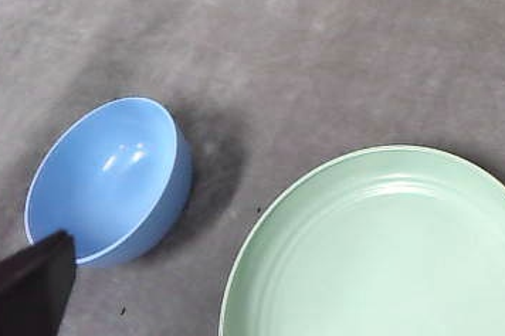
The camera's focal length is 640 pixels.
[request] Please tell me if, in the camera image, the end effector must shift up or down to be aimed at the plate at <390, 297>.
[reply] down
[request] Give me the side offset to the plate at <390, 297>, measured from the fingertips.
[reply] right 4.9 centimeters
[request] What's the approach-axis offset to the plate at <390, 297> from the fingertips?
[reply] 21.2 centimeters
